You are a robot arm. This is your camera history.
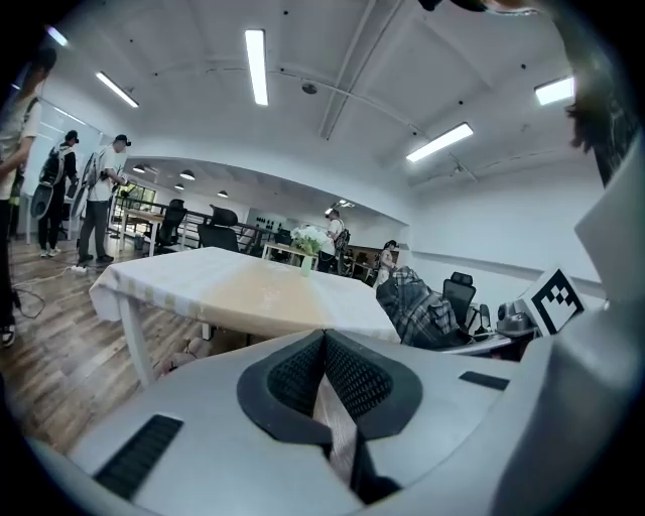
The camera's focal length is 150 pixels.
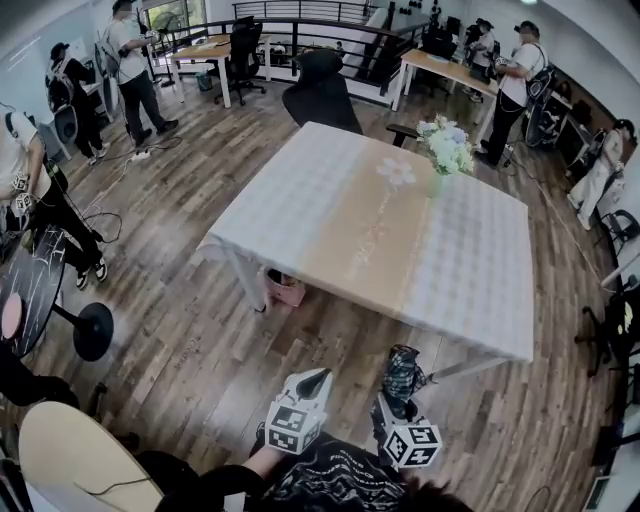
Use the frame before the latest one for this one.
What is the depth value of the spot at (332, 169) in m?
roughly 3.30 m
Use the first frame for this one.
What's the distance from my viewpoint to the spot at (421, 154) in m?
roughly 2.11 m
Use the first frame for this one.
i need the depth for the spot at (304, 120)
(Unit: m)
roughly 2.82 m
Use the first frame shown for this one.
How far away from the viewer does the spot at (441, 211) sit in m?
roughly 3.10 m
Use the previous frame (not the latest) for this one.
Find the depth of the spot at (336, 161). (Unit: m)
roughly 3.30 m
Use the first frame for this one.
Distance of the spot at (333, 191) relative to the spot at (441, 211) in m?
roughly 2.71 m
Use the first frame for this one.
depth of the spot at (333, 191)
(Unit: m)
roughly 3.36 m
